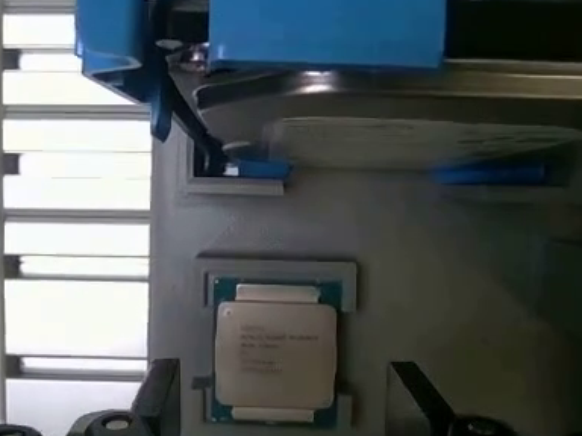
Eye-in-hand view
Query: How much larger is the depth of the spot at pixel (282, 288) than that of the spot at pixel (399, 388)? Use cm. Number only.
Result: 7.7
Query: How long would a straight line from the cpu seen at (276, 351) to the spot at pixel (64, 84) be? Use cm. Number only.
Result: 12.8
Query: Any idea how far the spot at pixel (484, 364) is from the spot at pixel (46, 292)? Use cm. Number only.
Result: 16.8
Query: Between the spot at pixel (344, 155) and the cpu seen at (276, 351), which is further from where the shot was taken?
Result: cpu seen at (276, 351)
